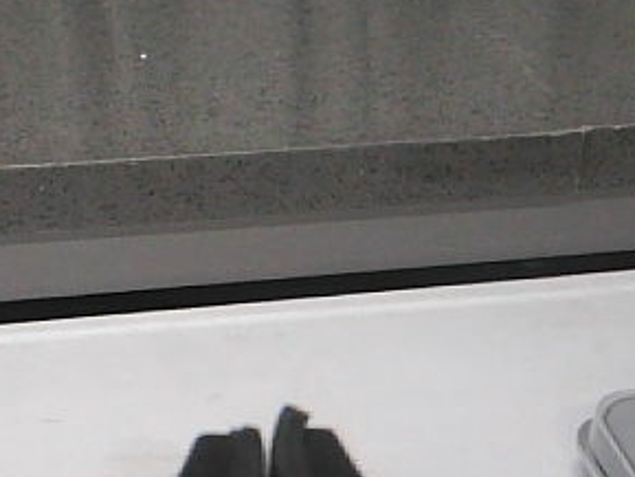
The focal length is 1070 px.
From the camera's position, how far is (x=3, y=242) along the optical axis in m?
0.565

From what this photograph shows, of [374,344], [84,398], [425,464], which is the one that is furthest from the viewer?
[374,344]

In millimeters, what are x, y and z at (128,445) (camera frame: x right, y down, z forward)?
(-89, 97, 500)

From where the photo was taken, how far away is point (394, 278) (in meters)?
0.629

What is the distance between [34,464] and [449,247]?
0.266 metres

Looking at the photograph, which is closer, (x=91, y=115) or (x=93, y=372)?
(x=93, y=372)

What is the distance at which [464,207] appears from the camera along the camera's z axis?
613 millimetres

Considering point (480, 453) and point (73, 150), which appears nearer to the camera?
point (480, 453)

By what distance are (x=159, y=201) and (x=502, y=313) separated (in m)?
0.200

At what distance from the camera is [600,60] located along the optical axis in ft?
2.255

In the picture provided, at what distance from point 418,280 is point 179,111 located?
17.0cm

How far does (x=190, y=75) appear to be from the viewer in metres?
0.657

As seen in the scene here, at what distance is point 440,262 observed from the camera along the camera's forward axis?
630 mm

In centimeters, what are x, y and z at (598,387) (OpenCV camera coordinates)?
(14.0, 7.5, 54.8)

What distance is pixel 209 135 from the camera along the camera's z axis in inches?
22.88

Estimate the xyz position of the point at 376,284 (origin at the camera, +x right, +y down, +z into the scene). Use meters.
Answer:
(0.034, 0.027, 0.627)

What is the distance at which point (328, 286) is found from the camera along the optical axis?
62.2cm

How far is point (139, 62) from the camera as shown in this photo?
68.0cm

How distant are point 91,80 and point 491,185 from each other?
0.249m

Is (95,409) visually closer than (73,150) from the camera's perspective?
Yes

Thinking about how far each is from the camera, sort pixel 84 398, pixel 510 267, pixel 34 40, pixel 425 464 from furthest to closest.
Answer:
1. pixel 34 40
2. pixel 510 267
3. pixel 84 398
4. pixel 425 464

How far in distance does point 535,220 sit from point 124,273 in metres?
0.237

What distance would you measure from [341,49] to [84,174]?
22.4 centimetres
